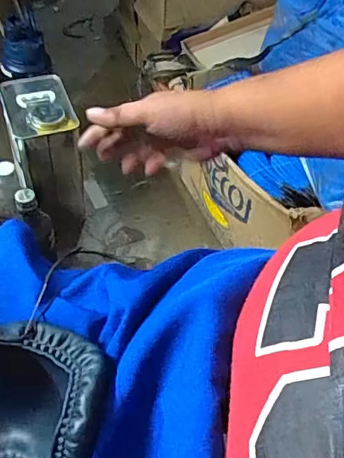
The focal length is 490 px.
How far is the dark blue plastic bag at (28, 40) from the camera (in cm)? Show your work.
Edge pixels: (25, 9), (25, 78)
True size ≈ 11.9 cm
Apparent size = 78 - 9 = 69 px
Depth = focal length * true size / apparent size = 490 * 11.9 / 69 = 84.5 cm
